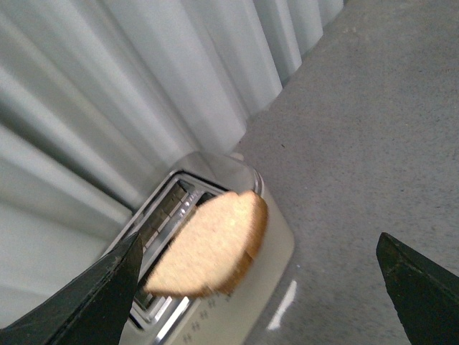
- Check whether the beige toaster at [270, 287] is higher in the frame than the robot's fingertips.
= no
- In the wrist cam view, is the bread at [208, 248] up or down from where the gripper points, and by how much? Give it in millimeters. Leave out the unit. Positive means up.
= -110
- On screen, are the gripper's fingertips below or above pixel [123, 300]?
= above
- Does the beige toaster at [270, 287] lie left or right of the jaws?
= right
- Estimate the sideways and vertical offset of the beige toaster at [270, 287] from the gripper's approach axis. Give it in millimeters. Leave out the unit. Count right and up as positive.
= [47, -262]
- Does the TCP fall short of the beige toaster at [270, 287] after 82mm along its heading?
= yes
